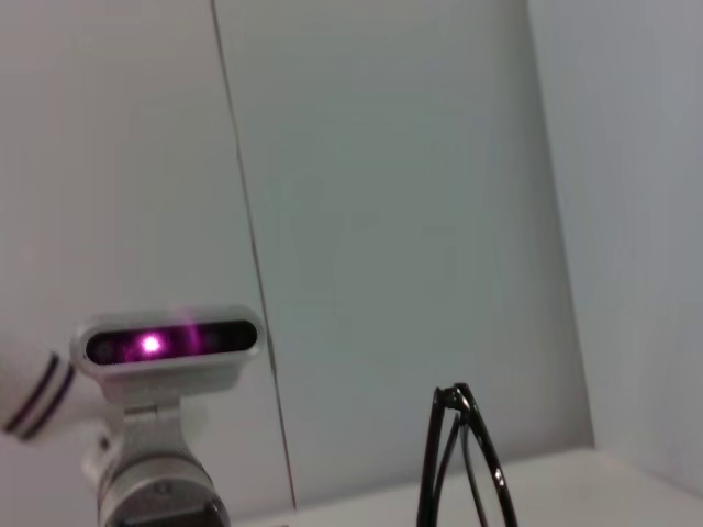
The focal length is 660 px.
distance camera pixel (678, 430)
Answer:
approx. 679 millimeters
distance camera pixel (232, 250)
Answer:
approx. 689 millimeters
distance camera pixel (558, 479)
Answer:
approx. 753 millimeters
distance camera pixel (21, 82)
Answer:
approx. 627 millimeters
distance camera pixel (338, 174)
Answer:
approx. 715 millimeters
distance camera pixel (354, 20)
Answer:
approx. 698 millimeters
